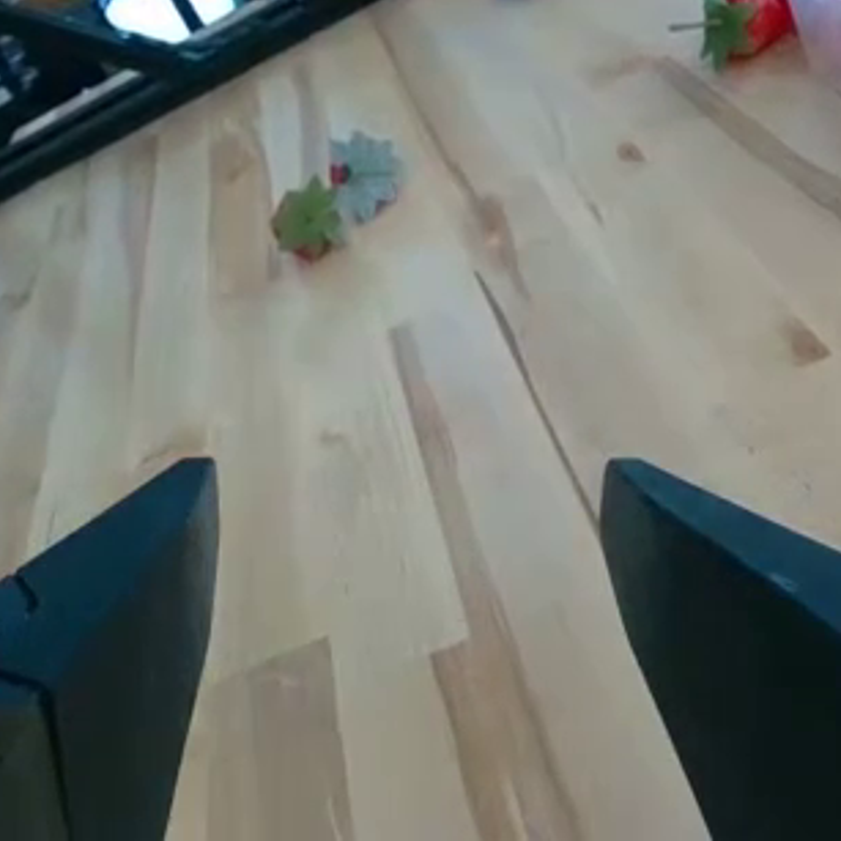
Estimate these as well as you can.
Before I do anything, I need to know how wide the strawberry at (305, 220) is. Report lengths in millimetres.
approx. 33 mm
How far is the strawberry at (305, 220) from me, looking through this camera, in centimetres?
approx. 43.4 cm
